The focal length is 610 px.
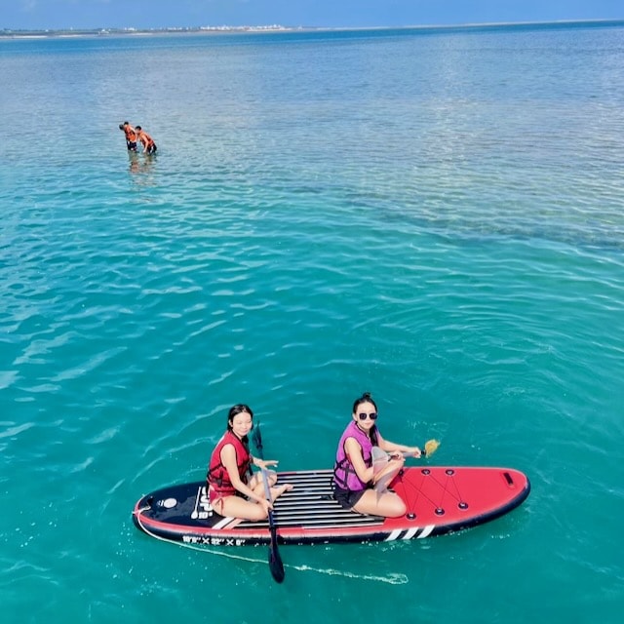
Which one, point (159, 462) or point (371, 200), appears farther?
point (371, 200)

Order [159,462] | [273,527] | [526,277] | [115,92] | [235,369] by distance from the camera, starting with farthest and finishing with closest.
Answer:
1. [115,92]
2. [526,277]
3. [235,369]
4. [159,462]
5. [273,527]

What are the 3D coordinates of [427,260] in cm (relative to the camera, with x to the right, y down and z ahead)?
(337, -150, 1777)

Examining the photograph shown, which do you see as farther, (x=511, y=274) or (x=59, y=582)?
(x=511, y=274)

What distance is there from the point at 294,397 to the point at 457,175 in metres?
17.2

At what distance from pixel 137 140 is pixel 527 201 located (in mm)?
21554

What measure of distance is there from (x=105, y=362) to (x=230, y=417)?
5.82m

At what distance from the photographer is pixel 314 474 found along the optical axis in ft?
31.7

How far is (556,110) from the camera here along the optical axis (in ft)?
133

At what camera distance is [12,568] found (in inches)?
333

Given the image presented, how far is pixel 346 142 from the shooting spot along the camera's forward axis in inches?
1313

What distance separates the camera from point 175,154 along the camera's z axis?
31625 millimetres

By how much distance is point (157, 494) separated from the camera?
941 centimetres

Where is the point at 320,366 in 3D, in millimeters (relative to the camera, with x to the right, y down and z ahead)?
(176, 1148, 12906)

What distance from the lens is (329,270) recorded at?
17.4m

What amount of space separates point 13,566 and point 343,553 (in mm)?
4629

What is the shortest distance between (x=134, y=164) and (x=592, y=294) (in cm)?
2220

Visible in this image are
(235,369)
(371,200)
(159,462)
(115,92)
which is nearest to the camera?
(159,462)

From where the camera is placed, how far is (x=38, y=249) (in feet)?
63.5

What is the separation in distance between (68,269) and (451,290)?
11.0 meters

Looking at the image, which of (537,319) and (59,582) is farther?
(537,319)

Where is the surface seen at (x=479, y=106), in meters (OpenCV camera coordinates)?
(11.99, -14.72, 43.62)

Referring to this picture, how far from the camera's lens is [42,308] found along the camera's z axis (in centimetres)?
1545
